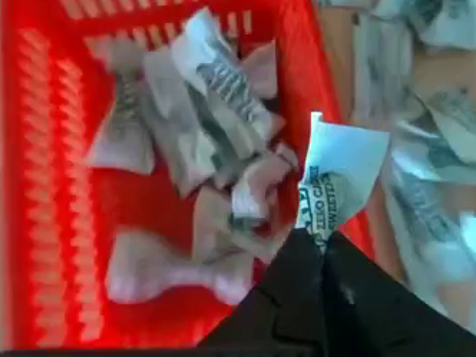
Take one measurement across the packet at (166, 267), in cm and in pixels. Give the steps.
True size ≈ 5.8 cm
Opposite edges: (109, 267), (253, 268)
Size in pixels = √((253 − 109)² + (268 − 267)²) = 144 px
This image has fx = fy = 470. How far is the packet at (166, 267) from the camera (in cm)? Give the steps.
Depth = focal length × true size / size in pixels = 470 × 5.8 / 144 = 18.9 cm
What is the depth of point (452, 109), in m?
0.210
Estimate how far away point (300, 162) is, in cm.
20.6
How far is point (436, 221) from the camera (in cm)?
19.9
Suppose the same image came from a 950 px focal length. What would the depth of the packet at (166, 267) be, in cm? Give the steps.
Depth = focal length × true size / size in pixels = 950 × 5.8 / 144 = 38.3 cm
